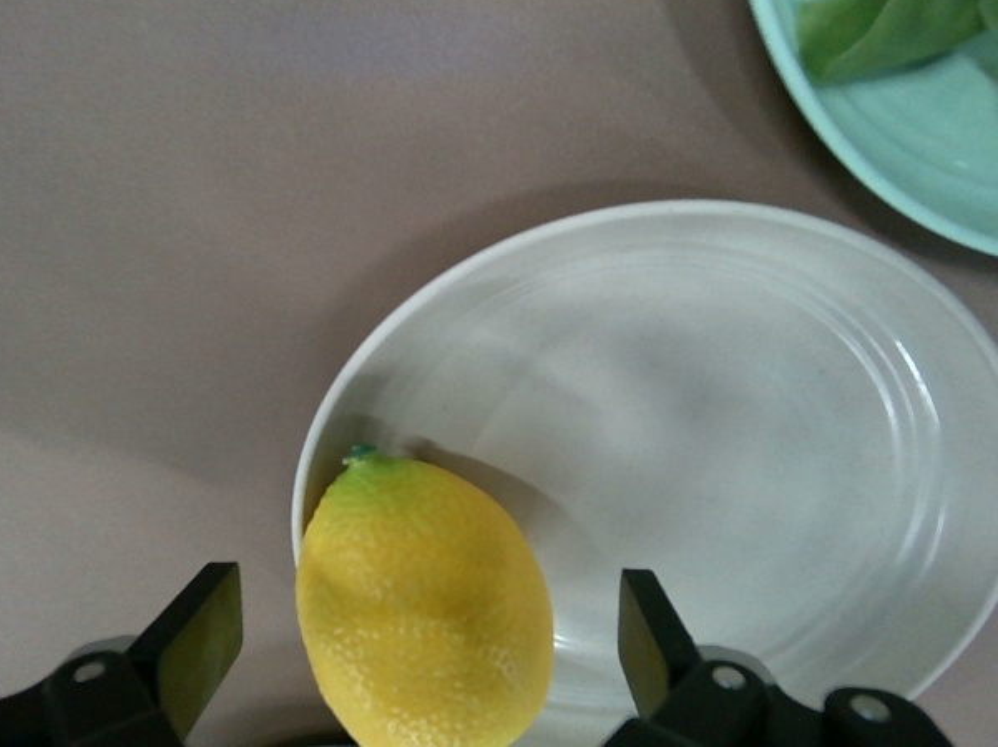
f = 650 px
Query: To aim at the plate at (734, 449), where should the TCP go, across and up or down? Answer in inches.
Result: 3.4 inches to the right, 1.3 inches up
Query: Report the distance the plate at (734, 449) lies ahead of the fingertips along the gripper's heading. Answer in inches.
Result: 1.0 inches
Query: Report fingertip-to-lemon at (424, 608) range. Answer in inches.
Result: 0.8 inches
